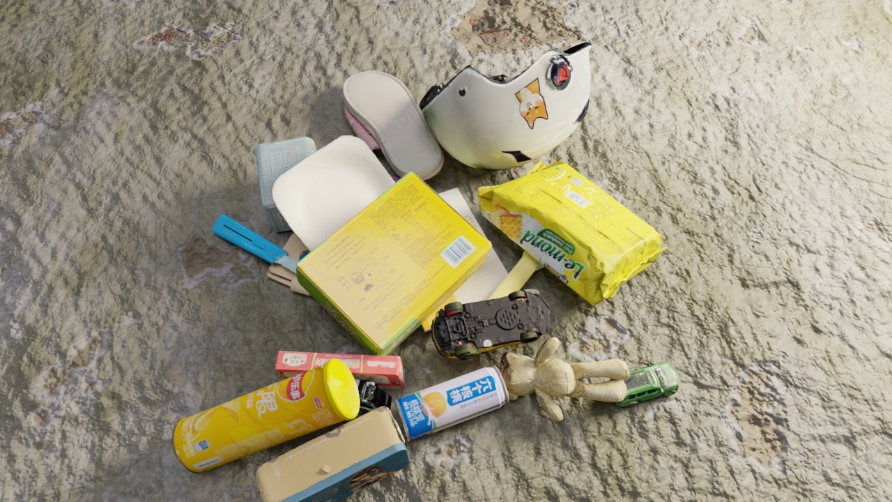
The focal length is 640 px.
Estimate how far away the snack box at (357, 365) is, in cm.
80.8
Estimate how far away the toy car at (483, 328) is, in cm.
81.3
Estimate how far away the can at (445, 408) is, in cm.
79.4
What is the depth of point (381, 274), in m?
0.808
